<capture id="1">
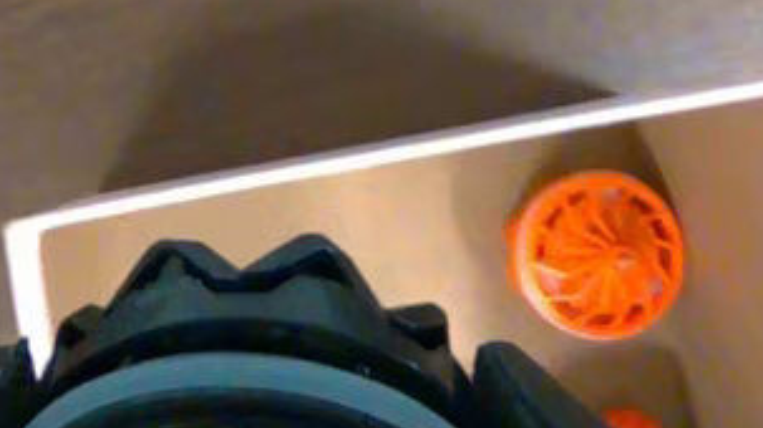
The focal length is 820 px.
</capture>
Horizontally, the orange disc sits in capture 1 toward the right.
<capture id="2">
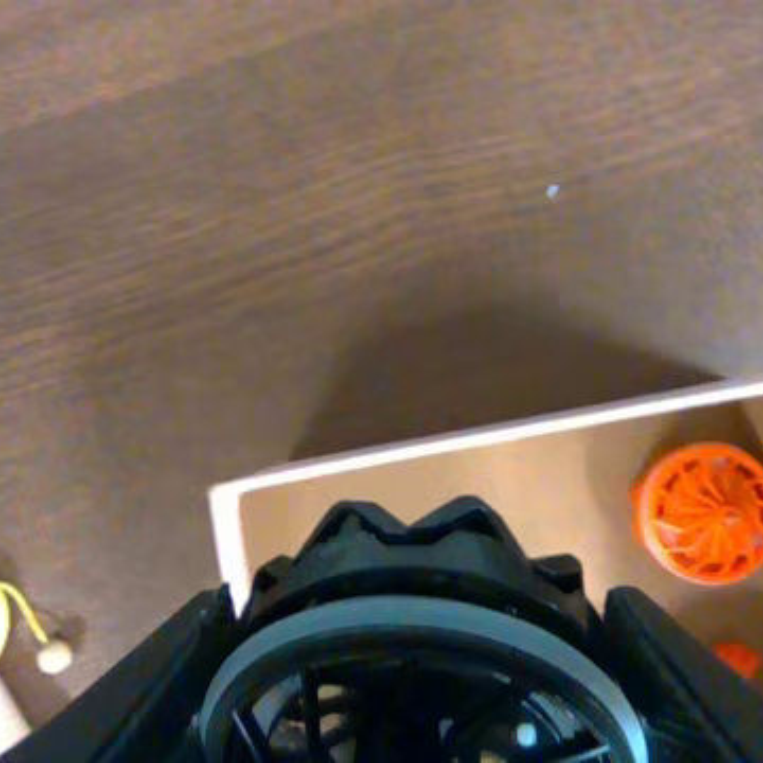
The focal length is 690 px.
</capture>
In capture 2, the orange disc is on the right.
